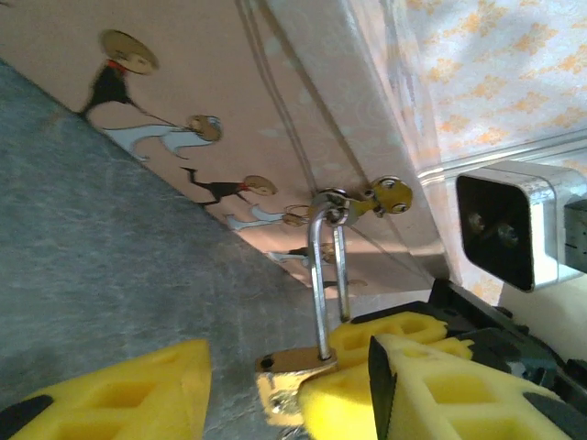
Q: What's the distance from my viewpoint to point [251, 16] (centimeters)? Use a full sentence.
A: Relative to the camera, point [251, 16] sits at a depth of 7.2 cm.
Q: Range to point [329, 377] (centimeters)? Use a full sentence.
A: In camera coordinates, point [329, 377] has a depth of 12.4 cm.
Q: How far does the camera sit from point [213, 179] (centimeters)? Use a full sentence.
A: Point [213, 179] sits 12.9 cm from the camera.
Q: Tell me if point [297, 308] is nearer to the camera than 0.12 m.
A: nope
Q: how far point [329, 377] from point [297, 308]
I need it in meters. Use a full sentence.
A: Going straight from point [329, 377] to point [297, 308] covers 0.087 m.
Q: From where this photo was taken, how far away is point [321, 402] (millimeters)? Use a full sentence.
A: The depth of point [321, 402] is 120 mm.
